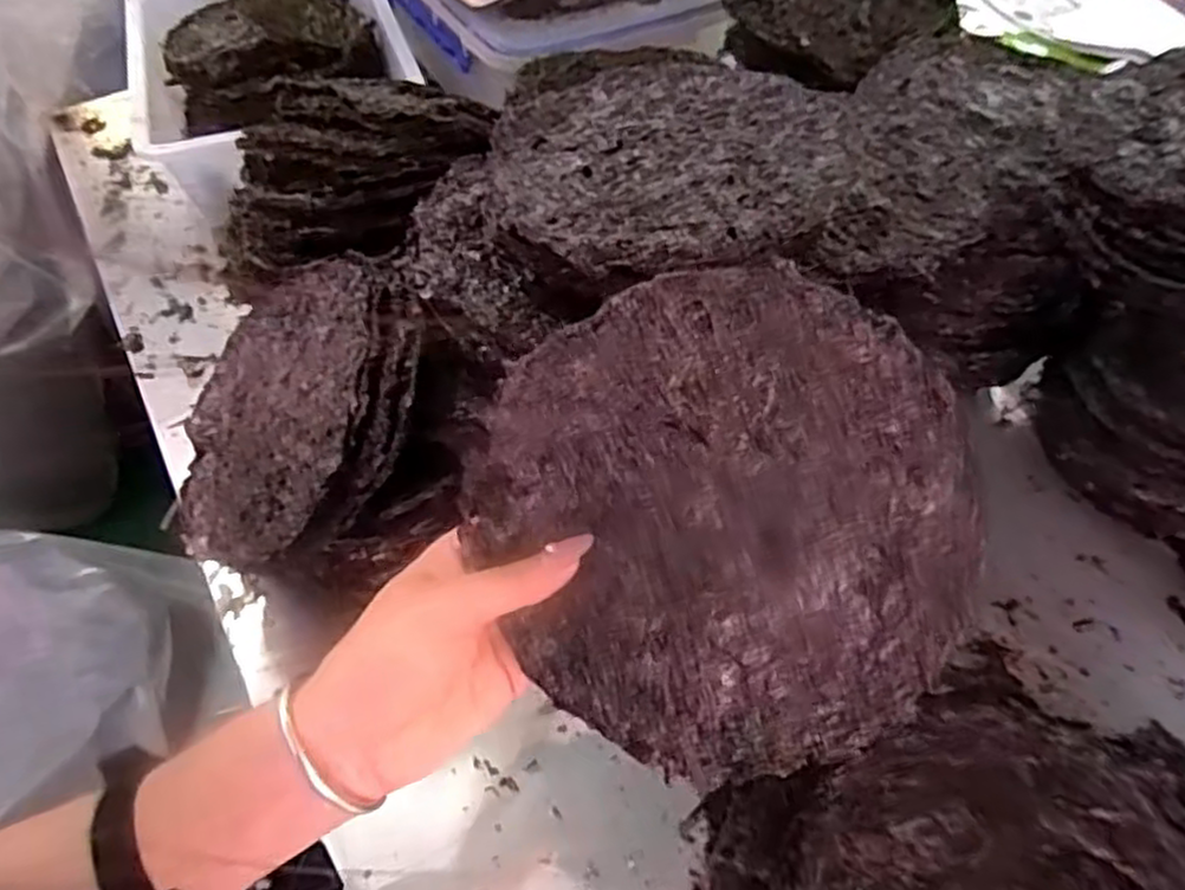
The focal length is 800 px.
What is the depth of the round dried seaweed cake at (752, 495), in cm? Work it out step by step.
Opposite edges: (704, 270), (704, 793)
Actual size: about 20.9 cm
Apparent size = 793 - 270 = 523 px
Depth = focal length * actual size / apparent size = 800 * 20.9 / 523 = 32.0 cm
